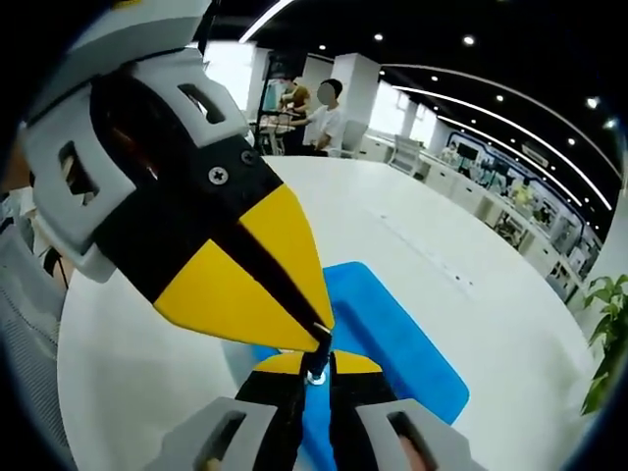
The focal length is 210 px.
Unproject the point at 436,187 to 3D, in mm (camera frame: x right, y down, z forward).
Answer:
(1409, -715, 2084)

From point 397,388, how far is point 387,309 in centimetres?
7.7

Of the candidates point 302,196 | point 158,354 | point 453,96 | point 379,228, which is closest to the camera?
point 158,354

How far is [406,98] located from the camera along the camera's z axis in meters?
3.74

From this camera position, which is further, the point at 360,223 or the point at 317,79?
the point at 317,79

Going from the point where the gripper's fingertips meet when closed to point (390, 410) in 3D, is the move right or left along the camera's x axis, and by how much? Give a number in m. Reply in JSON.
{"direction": "right", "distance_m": 0.018}

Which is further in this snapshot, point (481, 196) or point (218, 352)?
point (481, 196)

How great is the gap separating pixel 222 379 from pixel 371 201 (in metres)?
0.46

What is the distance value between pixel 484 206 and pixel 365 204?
94.28 inches

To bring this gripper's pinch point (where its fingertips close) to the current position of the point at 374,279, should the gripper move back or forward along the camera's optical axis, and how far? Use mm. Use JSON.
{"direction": "forward", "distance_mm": 57}

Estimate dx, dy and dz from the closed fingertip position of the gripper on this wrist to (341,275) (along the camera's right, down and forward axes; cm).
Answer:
(2.0, -3.6, 7.0)

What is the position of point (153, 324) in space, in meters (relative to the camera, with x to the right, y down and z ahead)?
(-0.159, 0.074, 0.146)

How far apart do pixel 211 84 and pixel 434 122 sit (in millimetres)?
6369

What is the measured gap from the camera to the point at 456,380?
10.6 centimetres

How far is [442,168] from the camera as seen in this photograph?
77.08 inches

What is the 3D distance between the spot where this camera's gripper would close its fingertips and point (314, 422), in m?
0.07

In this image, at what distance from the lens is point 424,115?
13.534 ft

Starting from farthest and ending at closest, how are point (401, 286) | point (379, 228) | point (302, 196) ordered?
point (302, 196)
point (379, 228)
point (401, 286)

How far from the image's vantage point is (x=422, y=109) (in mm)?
4012

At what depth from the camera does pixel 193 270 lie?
0.04 m

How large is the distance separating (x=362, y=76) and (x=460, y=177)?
8.351ft

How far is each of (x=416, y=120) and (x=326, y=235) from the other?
18.609 feet

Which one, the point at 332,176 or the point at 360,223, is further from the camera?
the point at 332,176

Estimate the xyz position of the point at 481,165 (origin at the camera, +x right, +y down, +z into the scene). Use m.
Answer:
(4.039, -2.042, 3.585)

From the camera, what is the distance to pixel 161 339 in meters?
0.14

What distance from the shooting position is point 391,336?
0.17 m

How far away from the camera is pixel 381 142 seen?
2.51 meters
